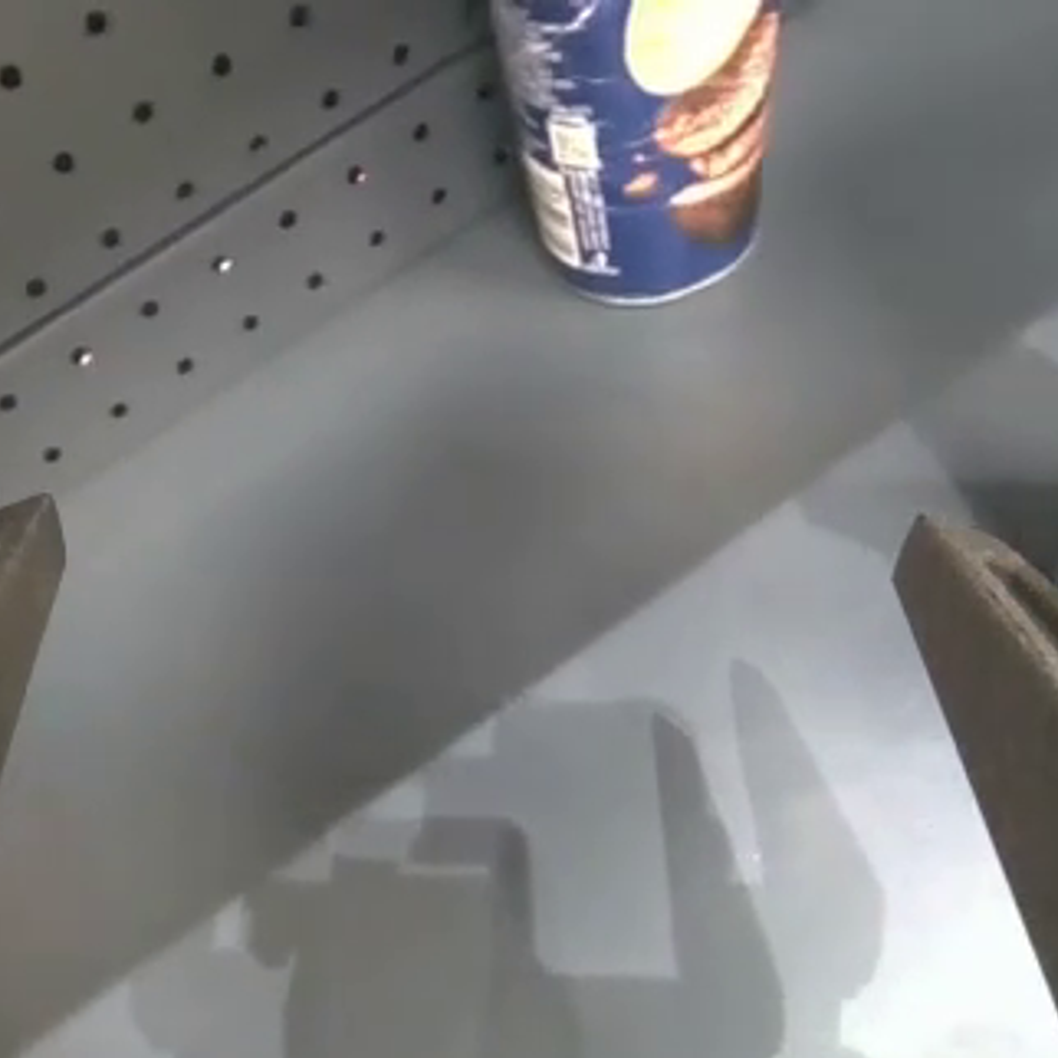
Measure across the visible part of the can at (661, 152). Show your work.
Actual size ≈ 6.6 cm
Endpoints: (520, 152), (763, 152)
Size in pixels = 763 - 520 = 243 px
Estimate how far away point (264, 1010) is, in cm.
24.6
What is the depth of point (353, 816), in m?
0.265
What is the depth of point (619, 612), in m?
0.277
